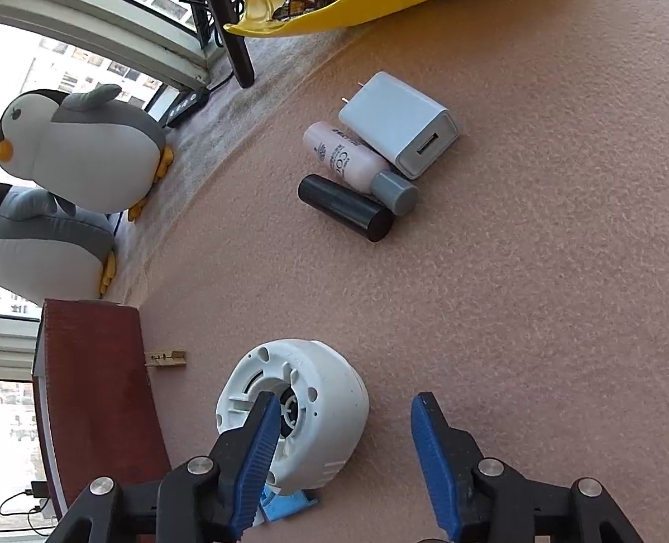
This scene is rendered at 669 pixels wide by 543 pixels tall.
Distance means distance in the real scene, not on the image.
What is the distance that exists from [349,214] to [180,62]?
0.303 meters

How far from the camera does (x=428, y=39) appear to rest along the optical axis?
0.538 ft

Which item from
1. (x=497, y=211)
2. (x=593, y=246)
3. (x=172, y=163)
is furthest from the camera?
(x=172, y=163)

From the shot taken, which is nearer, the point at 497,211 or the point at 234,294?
the point at 497,211

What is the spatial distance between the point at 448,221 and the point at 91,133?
0.326 meters

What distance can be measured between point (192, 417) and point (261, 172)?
0.182m

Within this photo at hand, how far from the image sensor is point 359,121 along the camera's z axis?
0.150 meters

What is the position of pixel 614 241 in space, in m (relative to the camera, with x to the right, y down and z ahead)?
(0.103, -0.015, 0.097)

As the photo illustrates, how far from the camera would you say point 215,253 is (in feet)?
0.773

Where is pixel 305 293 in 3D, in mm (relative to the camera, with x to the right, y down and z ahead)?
(-15, 11, 178)

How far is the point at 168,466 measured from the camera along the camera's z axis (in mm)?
235

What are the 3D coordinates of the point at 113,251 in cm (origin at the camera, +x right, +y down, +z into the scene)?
(-29.8, -3.5, 39.7)

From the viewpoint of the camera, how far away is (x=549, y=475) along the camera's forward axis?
0.093m

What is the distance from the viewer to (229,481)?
68 millimetres

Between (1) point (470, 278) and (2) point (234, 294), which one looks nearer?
(1) point (470, 278)

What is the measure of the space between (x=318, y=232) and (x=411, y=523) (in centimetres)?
15.1

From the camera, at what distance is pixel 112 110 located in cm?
26.7

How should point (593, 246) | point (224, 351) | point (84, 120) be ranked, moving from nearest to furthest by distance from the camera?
1. point (593, 246)
2. point (224, 351)
3. point (84, 120)

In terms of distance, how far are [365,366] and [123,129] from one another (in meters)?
0.319

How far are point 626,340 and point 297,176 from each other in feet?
0.606

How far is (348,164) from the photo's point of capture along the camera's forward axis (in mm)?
153

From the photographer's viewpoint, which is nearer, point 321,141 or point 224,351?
point 321,141

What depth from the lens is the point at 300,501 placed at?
147 mm
